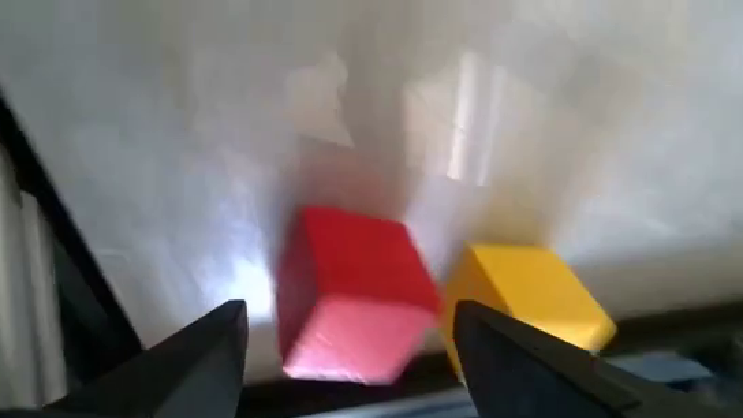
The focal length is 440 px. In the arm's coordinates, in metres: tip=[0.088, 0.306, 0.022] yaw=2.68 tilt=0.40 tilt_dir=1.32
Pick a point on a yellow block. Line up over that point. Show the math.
Yellow block: pixel (514, 277)
Going straight down, the gripper lands at: (355, 322)
Offset right in the image: about 0.048 m
Offset up in the image: about -0.003 m
Image right, in the arm's axes = (cos(yaw), sin(yaw)) = (cos(2.68), sin(2.68)) = (-0.895, 0.445)
Image up, in the arm's axes = (-sin(yaw), cos(yaw)) = (-0.445, -0.895)
Move = offset right * image right + offset up * image up = 0.048 * (-0.895, 0.445) + (-0.003) * (-0.445, -0.895) = (-0.042, 0.024) m
Goal = tip + move = (0.088, 0.306) + (-0.042, 0.024) = (0.046, 0.330) m
Length of the move = sqrt((-0.042)^2 + 0.024^2) = 0.048 m
Lined up to begin with (within 0.02 m)? 0.048 >= 0.02, so no
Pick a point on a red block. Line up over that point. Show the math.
Red block: pixel (357, 291)
Going straight down, the gripper lands at: (355, 322)
Offset right in the image: about 0.000 m
Offset up in the image: about 0.014 m
Image right, in the arm's axes = (cos(yaw), sin(yaw)) = (cos(2.68), sin(2.68)) = (-0.895, 0.445)
Image up, in the arm's axes = (-sin(yaw), cos(yaw)) = (-0.445, -0.895)
Move = offset right * image right + offset up * image up = 0.000 * (-0.895, 0.445) + 0.014 * (-0.445, -0.895) = (-0.006, -0.013) m
Goal = tip + move = (0.088, 0.306) + (-0.006, -0.013) = (0.082, 0.293) m
Length of the move = sqrt((-0.006)^2 + (-0.013)^2) = 0.014 m
Lined up to begin with (within 0.02 m)? 0.014 < 0.02, so yes
